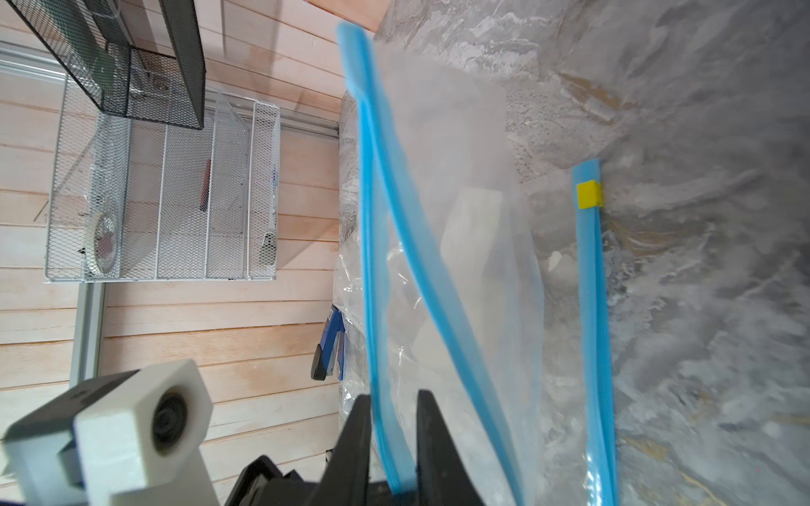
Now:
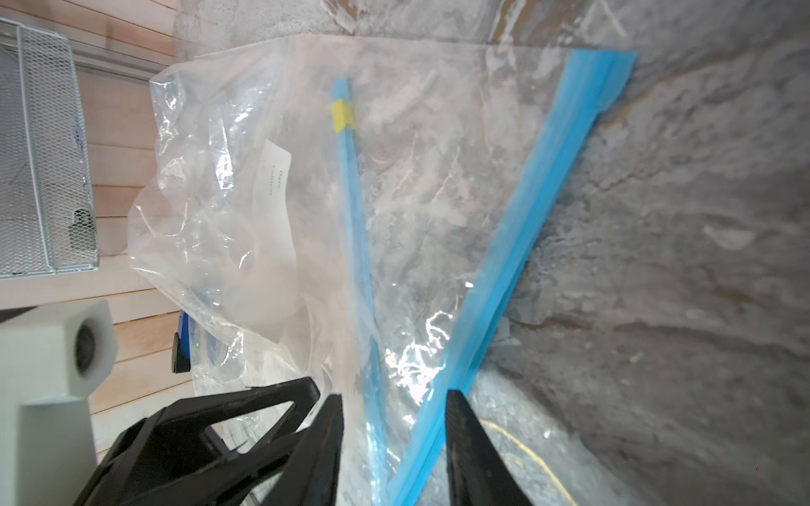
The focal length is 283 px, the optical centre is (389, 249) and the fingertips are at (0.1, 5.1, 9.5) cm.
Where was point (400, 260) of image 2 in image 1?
[667, 347]
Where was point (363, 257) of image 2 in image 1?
[602, 331]
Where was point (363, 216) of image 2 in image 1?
[604, 292]
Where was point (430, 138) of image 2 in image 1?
[740, 235]
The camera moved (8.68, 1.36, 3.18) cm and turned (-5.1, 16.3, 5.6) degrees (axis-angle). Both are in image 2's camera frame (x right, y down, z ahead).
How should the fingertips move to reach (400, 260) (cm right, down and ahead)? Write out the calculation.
In image 1: (667, 347)
Lens distortion: small
Corrected for the turn = (667, 347) rotated by (5.1, -16.3, -5.6) degrees = (542, 286)
Parallax in x = 542 - 400 = 142 px
Pixels from centre = 542 - 389 = 153 px
Depth = (focal length * move right - pixels from centre * move ahead) / parallax = (283 * 8.68 - 153 * 3.18) / 142 = (2456.44 - 486.54) / 142 = 1969.9 / 142 = 13.9 cm
Right of the camera = (x - centre x) * depth / focal length = (400 - 389) * 13.9 / 283 = 0.5 cm
Down from the camera = (y - centre y) * depth / focal length = (260 - 249) * 13.9 / 283 = 0.5 cm
From the fingertips = (right, down, depth) - fingertips = (0.5, 0.5, 13.9) - (0.1, 5.1, 9.5) = (0.4, -4.6, 4.4) cm
Between the fingers? no
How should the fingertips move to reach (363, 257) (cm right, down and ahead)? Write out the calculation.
In image 1: (602, 331)
Lens distortion: small
Corrected for the turn = (602, 331) rotated by (5.1, -16.3, -5.6) degrees = (498, 280)
Parallax in x = 498 - 363 = 135 px
Pixels from centre = 498 - 389 = 109 px
Depth = (focal length * move right - pixels from centre * move ahead) / parallax = (283 * 8.68 - 109 * 3.18) / 135 = (2456.44 - 346.62) / 135 = 2109.82 / 135 = 15.6 cm
Right of the camera = (x - centre x) * depth / focal length = (363 - 389) * 15.6 / 283 = -1.4 cm
Down from the camera = (y - centre y) * depth / focal length = (257 - 249) * 15.6 / 283 = 0.4 cm
From the fingertips = (right, down, depth) - fingertips = (-1.4, 0.4, 15.6) - (0.1, 5.1, 9.5) = (-1.5, -4.7, 6.1) cm
Between the fingers? no
